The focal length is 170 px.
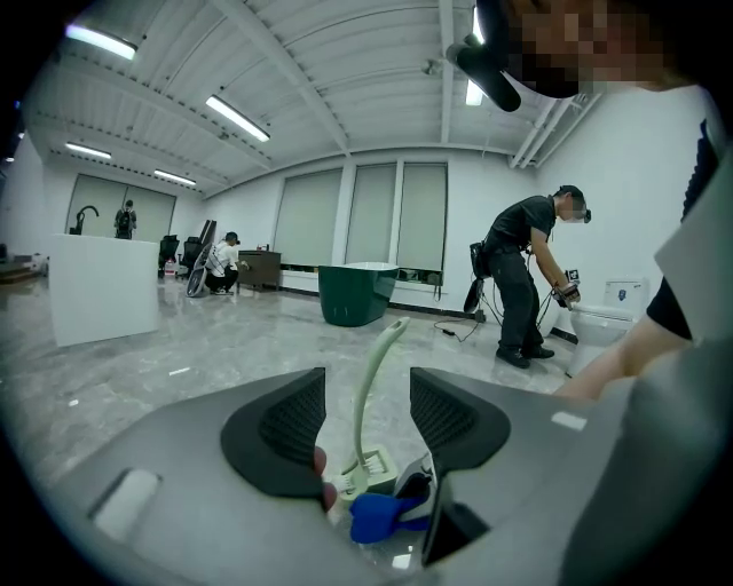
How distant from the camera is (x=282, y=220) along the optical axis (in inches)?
127.61

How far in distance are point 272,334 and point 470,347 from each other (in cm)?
143.1

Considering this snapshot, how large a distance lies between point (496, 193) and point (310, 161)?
345.4cm

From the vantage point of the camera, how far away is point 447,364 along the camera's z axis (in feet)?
2.950

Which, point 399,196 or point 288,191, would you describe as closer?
point 399,196

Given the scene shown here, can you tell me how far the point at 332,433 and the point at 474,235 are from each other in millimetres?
2756

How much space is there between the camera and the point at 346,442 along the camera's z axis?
1.268 feet

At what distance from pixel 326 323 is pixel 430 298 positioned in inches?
62.08

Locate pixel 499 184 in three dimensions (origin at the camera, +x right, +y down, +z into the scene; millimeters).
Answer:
(2009, -1639, 2094)

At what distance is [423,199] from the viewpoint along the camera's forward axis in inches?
100.47

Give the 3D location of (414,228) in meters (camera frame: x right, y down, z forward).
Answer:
(0.671, -0.966, 2.616)

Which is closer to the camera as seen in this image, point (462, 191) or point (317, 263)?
point (462, 191)

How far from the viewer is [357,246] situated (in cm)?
286.1

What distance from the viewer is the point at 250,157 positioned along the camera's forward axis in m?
2.449

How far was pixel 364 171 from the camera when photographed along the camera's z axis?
9.123 ft

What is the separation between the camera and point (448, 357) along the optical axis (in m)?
0.991

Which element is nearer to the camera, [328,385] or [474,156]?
[328,385]
